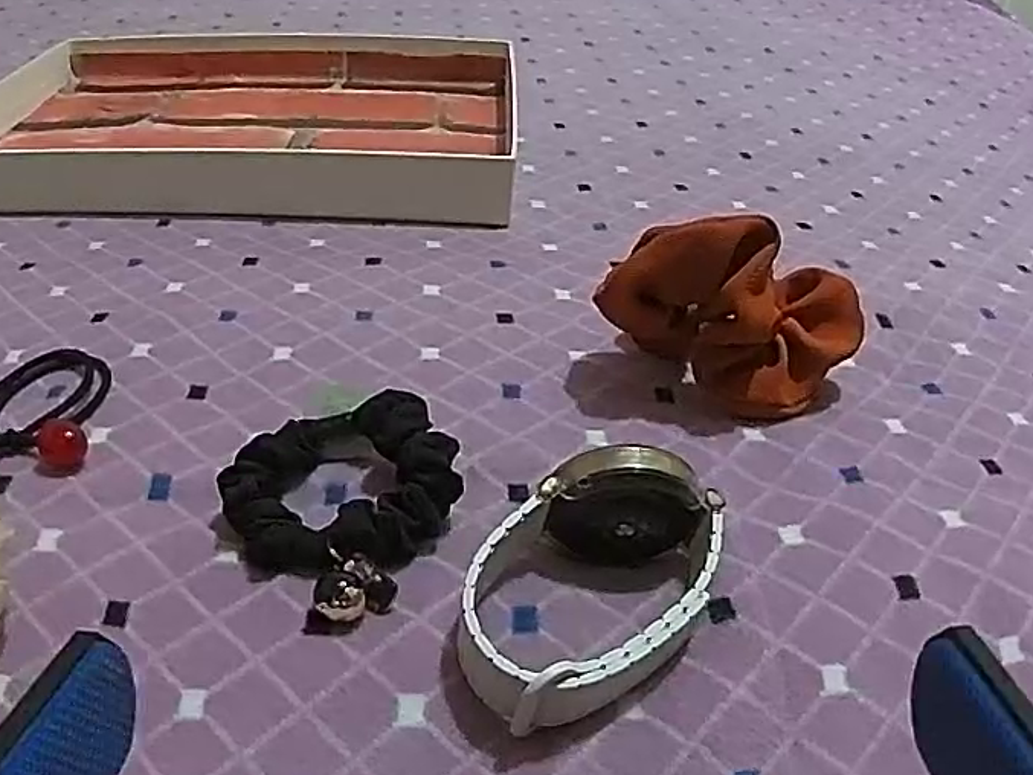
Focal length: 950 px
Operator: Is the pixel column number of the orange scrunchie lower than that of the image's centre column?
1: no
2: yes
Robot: 1
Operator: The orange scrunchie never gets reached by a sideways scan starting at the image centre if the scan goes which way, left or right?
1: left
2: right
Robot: 1
